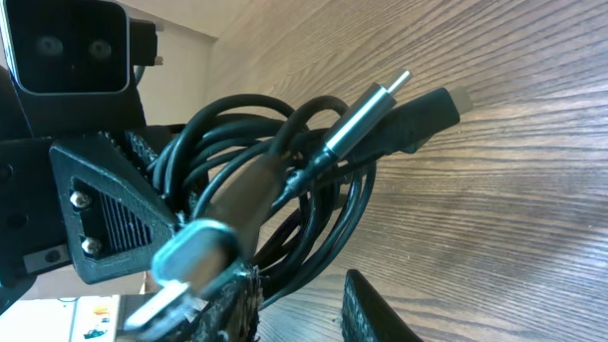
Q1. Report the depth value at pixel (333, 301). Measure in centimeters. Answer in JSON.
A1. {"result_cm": 39.2}

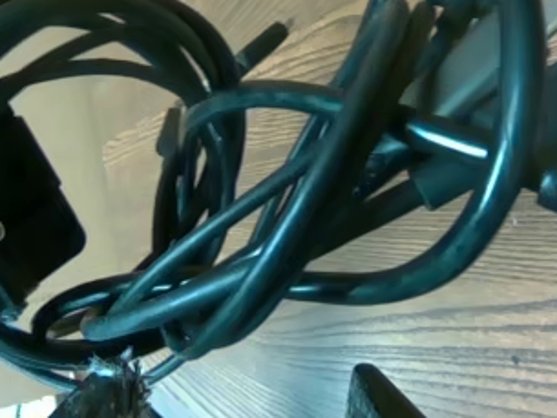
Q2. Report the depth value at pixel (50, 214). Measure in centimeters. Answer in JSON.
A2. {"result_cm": 18.6}

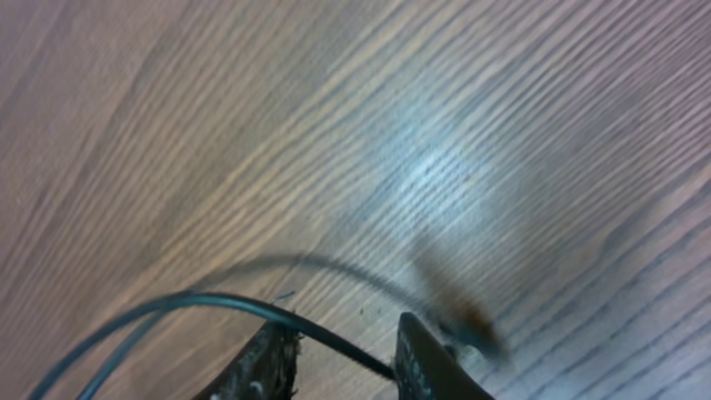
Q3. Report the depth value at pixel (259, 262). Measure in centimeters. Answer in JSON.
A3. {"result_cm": 23.2}

